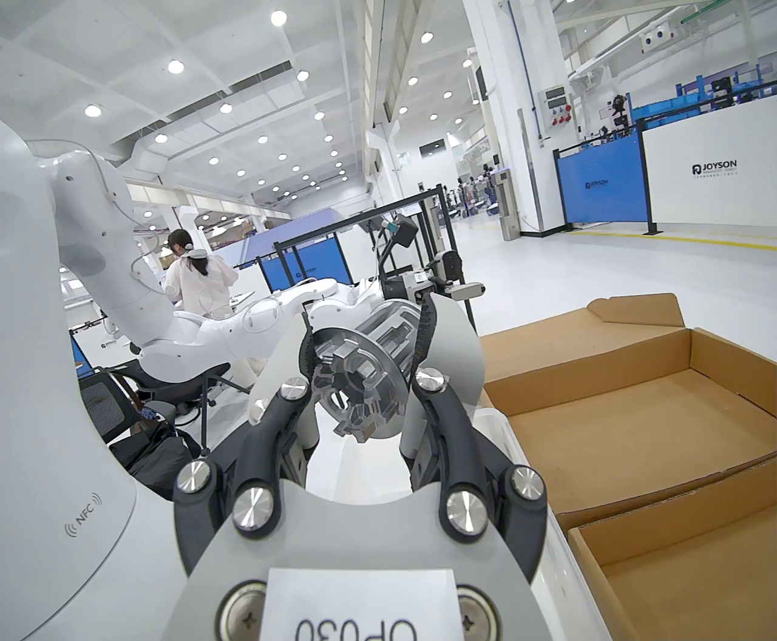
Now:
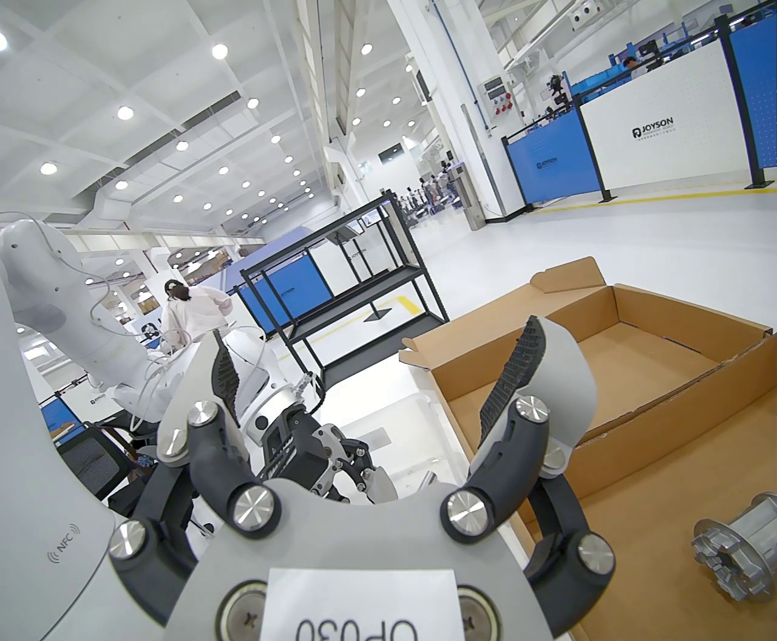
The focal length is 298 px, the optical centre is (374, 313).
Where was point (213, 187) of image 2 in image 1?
[250, 155]
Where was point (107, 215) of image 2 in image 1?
[142, 166]
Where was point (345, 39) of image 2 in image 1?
[407, 24]
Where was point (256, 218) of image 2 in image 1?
[286, 192]
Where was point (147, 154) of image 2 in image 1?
[190, 111]
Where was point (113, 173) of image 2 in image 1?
[154, 125]
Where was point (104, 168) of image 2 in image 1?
[146, 119]
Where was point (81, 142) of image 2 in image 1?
[130, 89]
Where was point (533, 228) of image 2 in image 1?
[569, 249]
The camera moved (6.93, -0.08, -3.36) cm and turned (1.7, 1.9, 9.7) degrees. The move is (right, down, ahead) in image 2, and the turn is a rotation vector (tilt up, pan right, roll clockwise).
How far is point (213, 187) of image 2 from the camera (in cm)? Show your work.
Same point in image 1: (250, 155)
Lens distortion: small
Without the rotation = (250, 155) rotated by (-1.7, -1.9, -9.7) degrees = (216, 188)
Parallax in x = 216 − 213 = 3 px, too small to triangulate
Depth ≈ 573.5 cm
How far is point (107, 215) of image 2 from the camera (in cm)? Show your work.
Same point in image 1: (142, 166)
Lens distortion: small
Without the rotation = (142, 166) rotated by (-1.7, -1.9, -9.7) degrees = (107, 215)
Parallax in x = 107 − 107 = 0 px, too small to triangulate
Depth ≈ 475.5 cm
